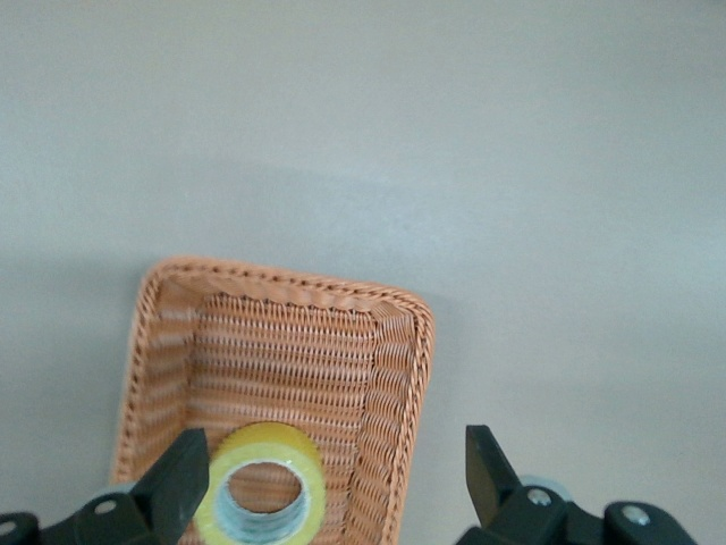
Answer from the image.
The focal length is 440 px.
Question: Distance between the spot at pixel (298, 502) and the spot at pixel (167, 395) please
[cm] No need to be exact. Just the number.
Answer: 16

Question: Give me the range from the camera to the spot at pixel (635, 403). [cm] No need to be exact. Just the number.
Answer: 47

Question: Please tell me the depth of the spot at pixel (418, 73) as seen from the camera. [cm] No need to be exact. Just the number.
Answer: 42

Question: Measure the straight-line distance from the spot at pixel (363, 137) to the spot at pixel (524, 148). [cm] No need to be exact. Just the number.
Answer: 16

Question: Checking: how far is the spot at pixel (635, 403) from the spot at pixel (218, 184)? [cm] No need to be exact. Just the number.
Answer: 49

